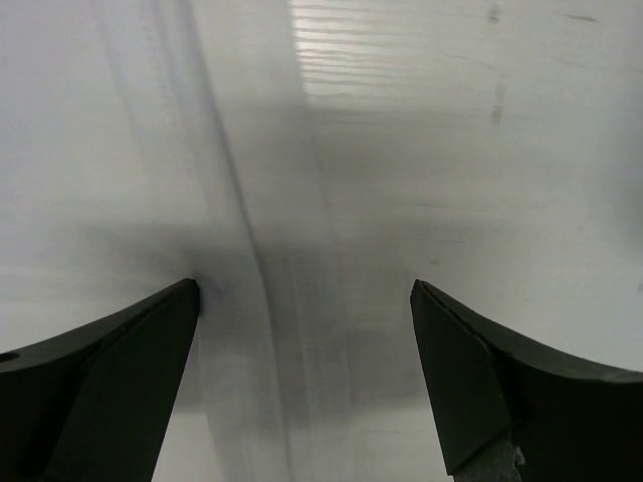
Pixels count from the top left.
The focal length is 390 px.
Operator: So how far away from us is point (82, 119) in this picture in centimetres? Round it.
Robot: Approx. 13 centimeters
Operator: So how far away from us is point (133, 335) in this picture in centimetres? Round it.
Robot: Approx. 10 centimeters
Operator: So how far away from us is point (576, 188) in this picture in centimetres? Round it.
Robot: Approx. 15 centimeters
